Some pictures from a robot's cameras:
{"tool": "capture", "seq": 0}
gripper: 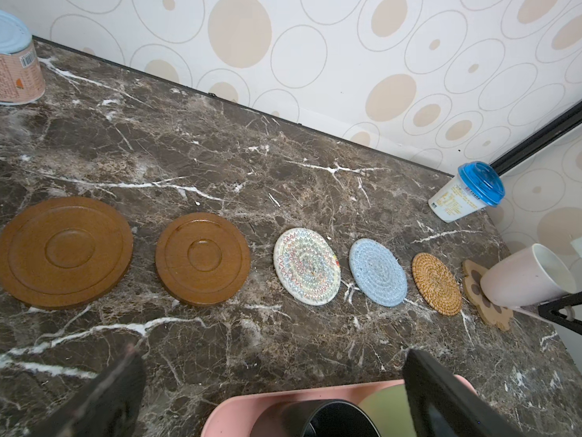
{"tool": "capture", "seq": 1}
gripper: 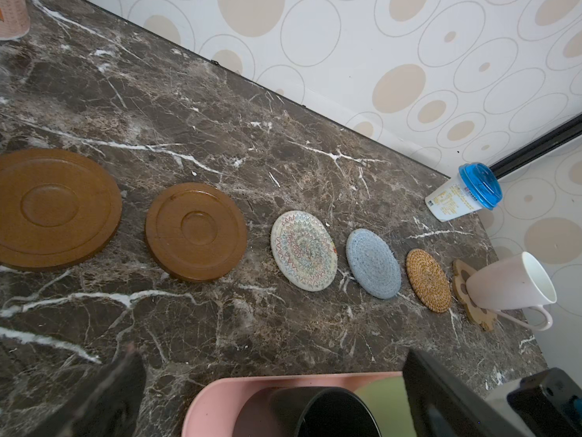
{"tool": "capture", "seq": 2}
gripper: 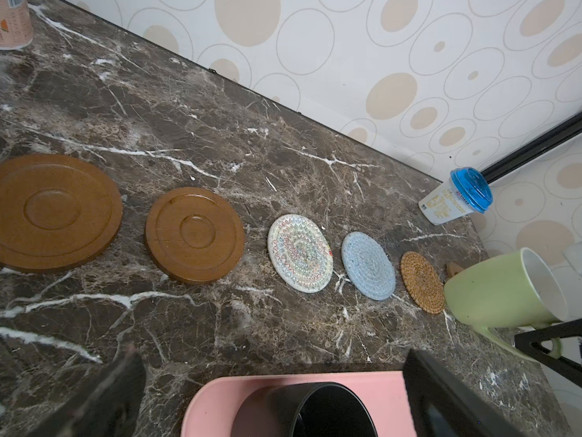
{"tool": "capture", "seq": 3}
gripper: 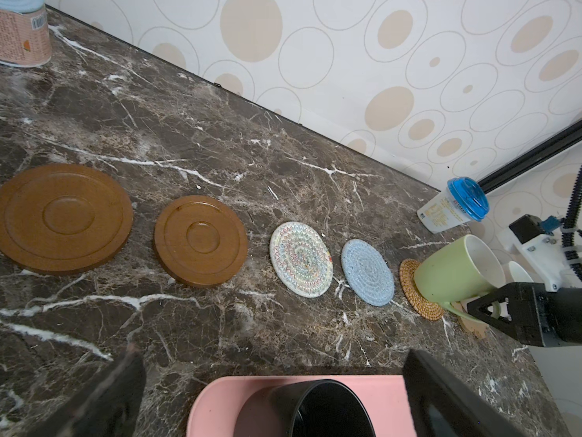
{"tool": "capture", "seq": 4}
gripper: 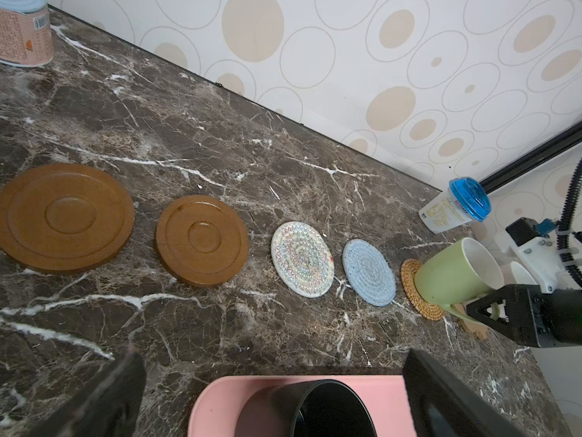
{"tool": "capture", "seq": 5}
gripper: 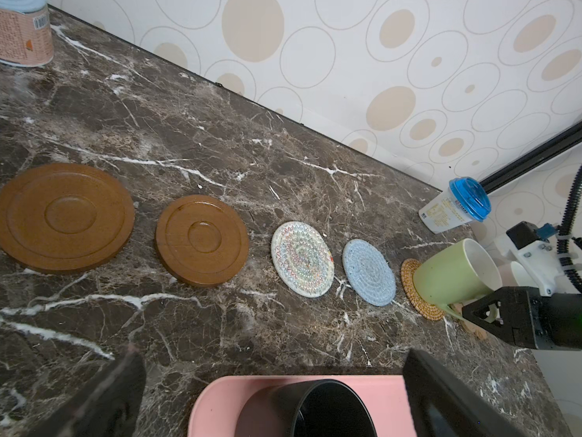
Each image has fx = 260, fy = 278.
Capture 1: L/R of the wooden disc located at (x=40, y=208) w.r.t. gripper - Left
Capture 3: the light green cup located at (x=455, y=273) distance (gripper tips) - 407 millimeters
